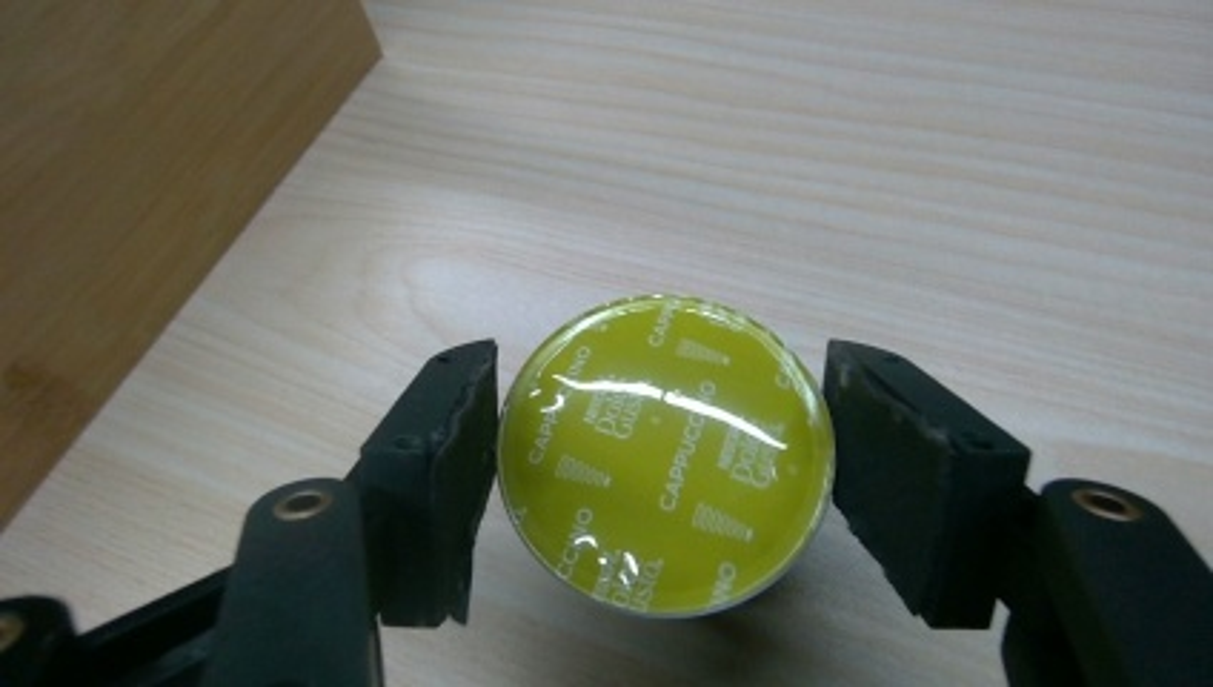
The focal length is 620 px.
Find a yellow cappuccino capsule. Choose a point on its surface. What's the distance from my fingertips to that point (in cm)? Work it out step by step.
Where the fingertips would meet: pixel (654, 379), depth ≈ 11.2 cm
Yellow cappuccino capsule: pixel (668, 439), depth ≈ 8.6 cm
Forward = object depth - fingertip depth = 8.6 - 11.2 = -2.6 cm
Right of the fingertips ≈ 0.0 cm
Down from the fingertips ≈ 0.7 cm
Distance = √(forward² + right² + down²) = √((-2.6)² + 0.0² + 0.7²) = 2.7 cm
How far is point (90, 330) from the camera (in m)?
0.145
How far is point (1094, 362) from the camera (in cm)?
13.6
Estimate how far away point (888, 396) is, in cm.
8.0
